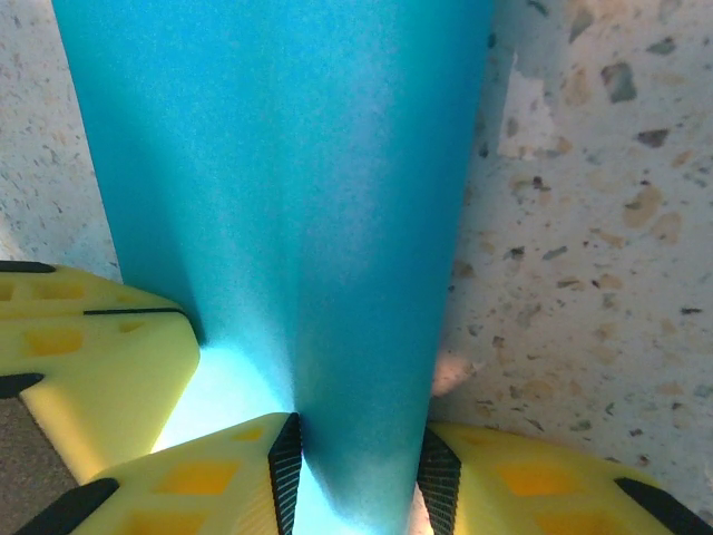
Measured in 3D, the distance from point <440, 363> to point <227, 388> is 2.4 in.
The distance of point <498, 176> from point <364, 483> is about 2.6 in.
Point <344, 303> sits 2.9 in from the camera.
